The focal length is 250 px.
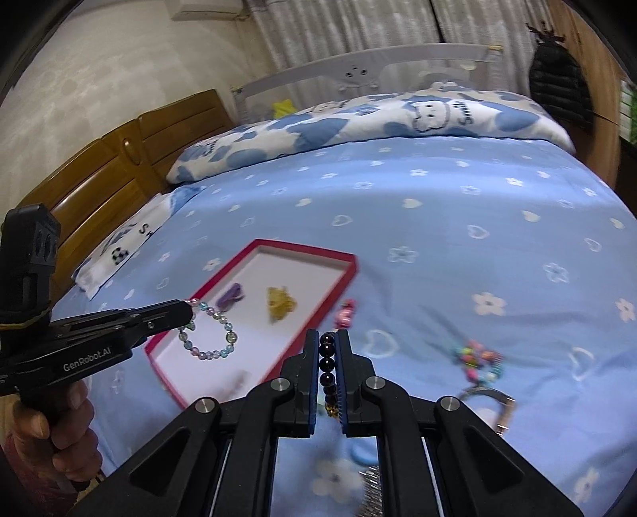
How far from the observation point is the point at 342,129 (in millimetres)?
845

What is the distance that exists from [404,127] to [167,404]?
3.387ft

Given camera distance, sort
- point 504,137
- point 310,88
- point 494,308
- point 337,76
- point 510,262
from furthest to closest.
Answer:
point 310,88
point 337,76
point 504,137
point 510,262
point 494,308

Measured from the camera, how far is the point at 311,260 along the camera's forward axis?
387 millimetres

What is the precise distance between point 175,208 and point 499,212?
3.571ft

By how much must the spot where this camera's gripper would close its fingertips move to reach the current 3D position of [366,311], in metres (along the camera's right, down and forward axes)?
(0.051, 0.010, 0.161)

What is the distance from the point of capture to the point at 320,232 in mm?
446

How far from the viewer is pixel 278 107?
143.0cm

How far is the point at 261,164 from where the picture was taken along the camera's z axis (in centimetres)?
96.3

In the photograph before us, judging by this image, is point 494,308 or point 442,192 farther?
point 442,192

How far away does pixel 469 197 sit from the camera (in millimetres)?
409

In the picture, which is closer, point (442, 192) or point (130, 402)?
point (130, 402)

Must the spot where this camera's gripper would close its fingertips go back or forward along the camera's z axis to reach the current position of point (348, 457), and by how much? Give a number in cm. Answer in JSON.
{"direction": "forward", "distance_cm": 3.4}

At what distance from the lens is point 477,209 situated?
0.376 m

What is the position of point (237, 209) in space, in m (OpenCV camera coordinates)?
(-0.242, -0.179, 0.651)

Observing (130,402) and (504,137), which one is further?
(504,137)

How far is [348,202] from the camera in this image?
0.501m

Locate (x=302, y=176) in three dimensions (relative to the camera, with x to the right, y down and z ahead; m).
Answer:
(-0.063, -0.290, 0.700)

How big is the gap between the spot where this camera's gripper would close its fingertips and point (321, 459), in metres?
0.131

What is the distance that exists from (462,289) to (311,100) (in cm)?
161.2

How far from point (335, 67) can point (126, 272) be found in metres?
1.547

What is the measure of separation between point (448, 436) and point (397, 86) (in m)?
1.623

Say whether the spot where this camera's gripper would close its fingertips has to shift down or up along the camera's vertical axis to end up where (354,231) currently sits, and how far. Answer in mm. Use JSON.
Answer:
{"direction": "up", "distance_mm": 109}

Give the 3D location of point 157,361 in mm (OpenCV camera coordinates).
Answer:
(-257, 137, 300)

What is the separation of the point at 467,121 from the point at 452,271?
0.767m

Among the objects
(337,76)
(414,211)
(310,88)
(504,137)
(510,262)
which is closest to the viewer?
(510,262)

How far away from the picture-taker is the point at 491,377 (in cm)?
17.8
